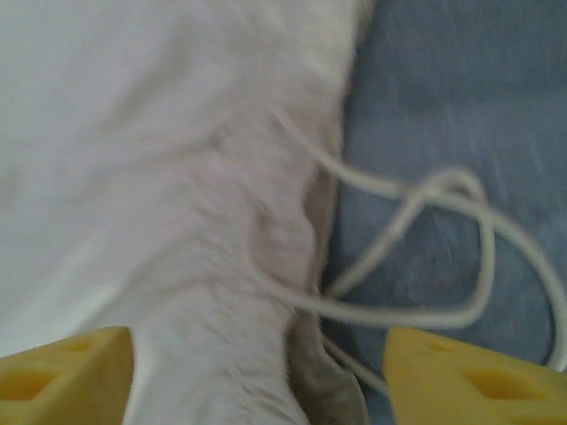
Question: If a cloth were dragged sideways across the view toward the right, which would be the final one it met, the waistband at (265,254) or the drawstring at (415,203)?
Answer: the drawstring

Question: If a zoomed-in crop is centered on the drawstring at (415,203) and I want it on the waistband at (265,254) instead, which way do I slide the crop, right or left?
Answer: left

